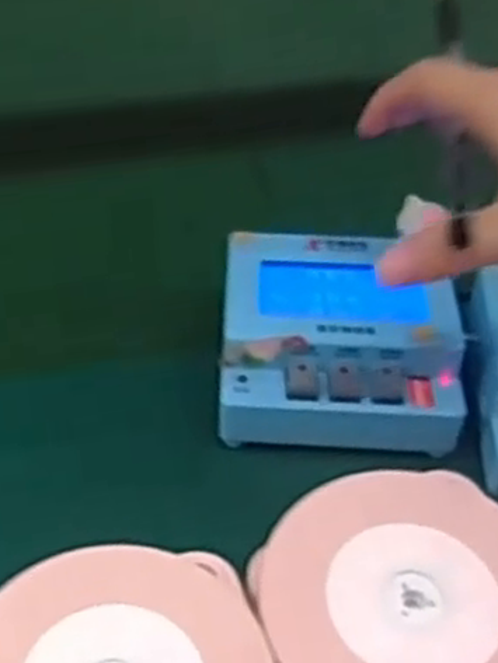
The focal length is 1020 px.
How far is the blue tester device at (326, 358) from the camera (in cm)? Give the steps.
Endpoints: (220, 344), (465, 344)
Physical span: about 10.9 cm
Span in the image = 465 - 220 = 245 px
Distance from the camera = focal length * physical span / span in the image = 1020 * 10.9 / 245 = 45.4 cm
